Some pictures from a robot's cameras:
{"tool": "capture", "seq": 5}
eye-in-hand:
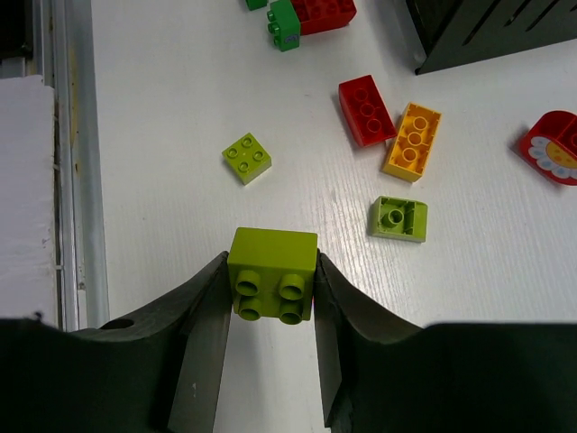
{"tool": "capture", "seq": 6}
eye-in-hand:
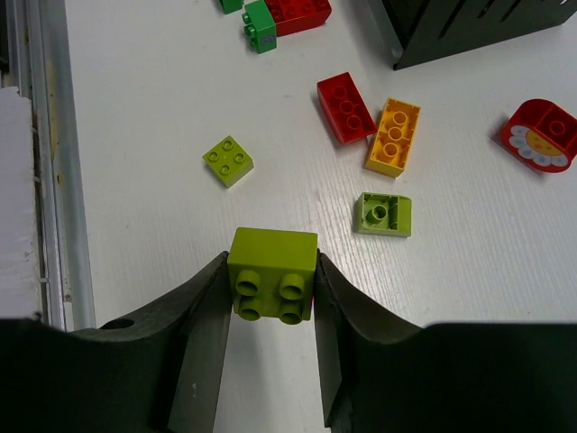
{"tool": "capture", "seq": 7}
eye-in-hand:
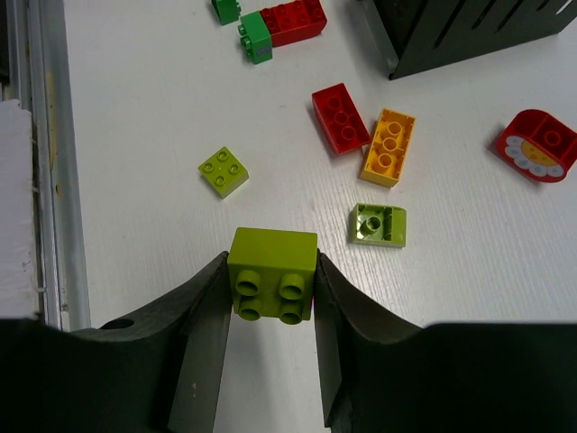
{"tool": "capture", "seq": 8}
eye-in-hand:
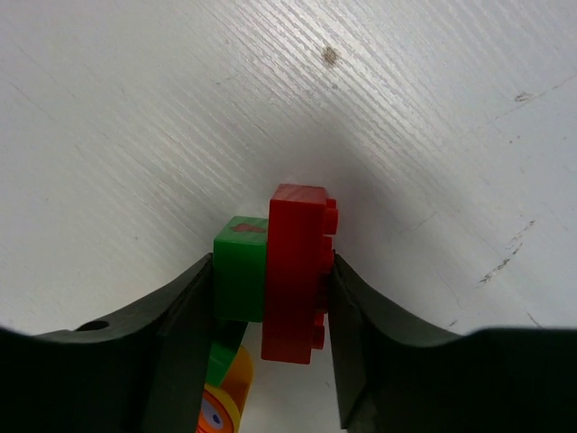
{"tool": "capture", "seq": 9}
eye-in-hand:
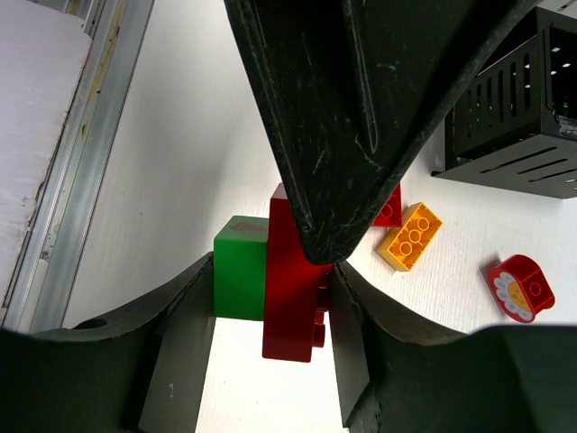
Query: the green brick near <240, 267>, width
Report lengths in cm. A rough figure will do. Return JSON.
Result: {"answer_cm": 2}
